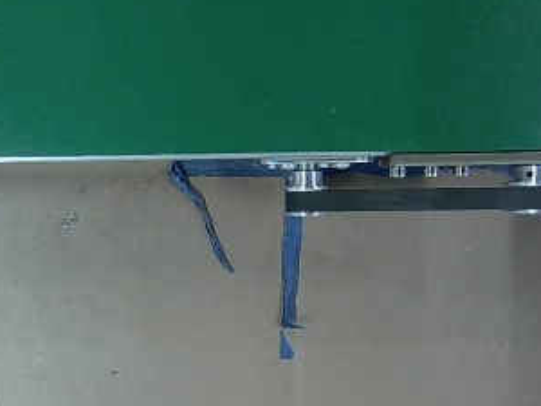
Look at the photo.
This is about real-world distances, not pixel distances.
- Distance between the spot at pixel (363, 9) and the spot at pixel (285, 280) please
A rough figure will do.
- Around 146 millimetres
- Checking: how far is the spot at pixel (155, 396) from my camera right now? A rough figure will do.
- Around 440 millimetres
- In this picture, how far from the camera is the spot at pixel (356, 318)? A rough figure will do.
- Around 449 millimetres
